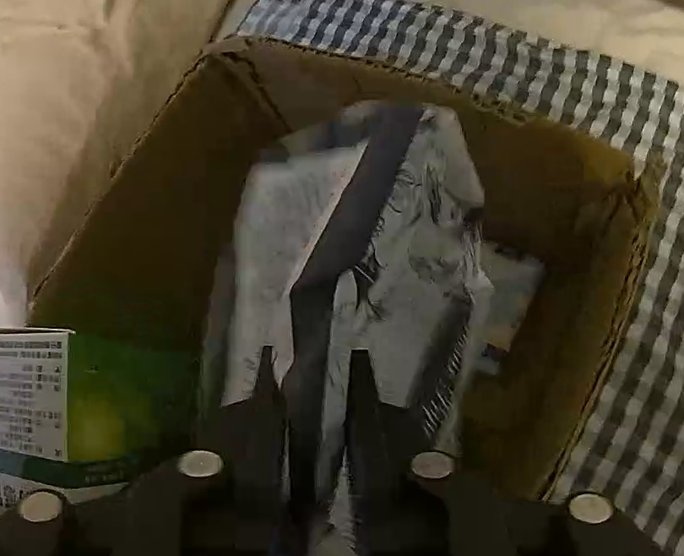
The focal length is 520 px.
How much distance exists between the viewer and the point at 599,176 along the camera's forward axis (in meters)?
0.178

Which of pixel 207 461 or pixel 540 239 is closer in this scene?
pixel 207 461

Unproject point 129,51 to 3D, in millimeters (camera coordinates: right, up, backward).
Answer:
(-180, 190, -387)

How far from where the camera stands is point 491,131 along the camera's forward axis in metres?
0.204

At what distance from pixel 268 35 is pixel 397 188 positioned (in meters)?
0.390

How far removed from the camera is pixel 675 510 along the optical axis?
238 mm

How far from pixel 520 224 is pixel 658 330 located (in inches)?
4.59

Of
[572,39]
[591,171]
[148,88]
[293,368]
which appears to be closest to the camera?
[293,368]

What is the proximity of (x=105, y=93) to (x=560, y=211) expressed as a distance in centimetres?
34.7

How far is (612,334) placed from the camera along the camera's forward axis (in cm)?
16.0

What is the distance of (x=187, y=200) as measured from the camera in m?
0.280

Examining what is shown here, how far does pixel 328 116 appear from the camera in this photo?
0.271 metres

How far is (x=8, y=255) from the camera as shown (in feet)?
1.084

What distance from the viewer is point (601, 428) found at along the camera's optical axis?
26.9cm

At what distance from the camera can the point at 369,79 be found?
8.61 inches

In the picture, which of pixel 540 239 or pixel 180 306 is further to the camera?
pixel 180 306

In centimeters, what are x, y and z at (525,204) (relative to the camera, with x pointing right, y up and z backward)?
(8.9, 3.4, -24.0)

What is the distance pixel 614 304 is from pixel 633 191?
0.044m

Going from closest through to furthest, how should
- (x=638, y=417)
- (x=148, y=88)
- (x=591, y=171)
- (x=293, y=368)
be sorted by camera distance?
(x=293, y=368), (x=591, y=171), (x=638, y=417), (x=148, y=88)

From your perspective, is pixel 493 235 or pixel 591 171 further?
pixel 493 235

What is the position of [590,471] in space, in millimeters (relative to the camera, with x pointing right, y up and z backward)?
(143, -114, -262)

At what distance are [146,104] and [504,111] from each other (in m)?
0.322

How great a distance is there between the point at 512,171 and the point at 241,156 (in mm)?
157
